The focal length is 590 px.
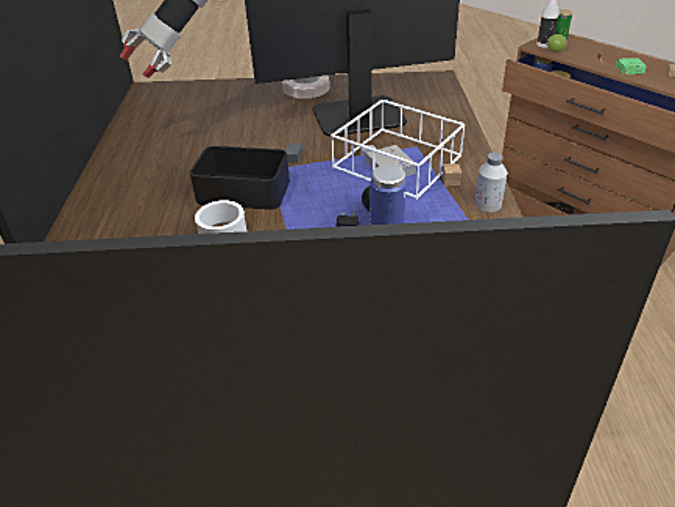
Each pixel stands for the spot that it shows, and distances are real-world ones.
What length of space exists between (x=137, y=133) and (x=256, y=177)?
388mm

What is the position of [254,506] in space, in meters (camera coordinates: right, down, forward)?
(-0.137, 0.421, 1.041)

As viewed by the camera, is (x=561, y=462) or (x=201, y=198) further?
(x=201, y=198)

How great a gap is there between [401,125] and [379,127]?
6.9cm

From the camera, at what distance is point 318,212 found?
4.013 ft

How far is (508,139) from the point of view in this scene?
2514mm

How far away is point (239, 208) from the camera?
116.5cm

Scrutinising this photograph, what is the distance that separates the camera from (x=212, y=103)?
1.61 m

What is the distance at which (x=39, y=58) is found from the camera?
1.18m

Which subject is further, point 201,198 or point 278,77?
point 278,77

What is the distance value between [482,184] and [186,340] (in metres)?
0.68

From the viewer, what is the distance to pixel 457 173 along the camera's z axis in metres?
1.26

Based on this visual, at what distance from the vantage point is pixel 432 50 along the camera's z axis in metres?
1.46

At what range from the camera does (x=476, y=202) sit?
1219 mm

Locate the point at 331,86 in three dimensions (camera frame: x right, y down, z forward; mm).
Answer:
(-18, -479, 1676)

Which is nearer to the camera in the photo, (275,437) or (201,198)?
(275,437)

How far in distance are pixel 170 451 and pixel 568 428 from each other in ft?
1.99
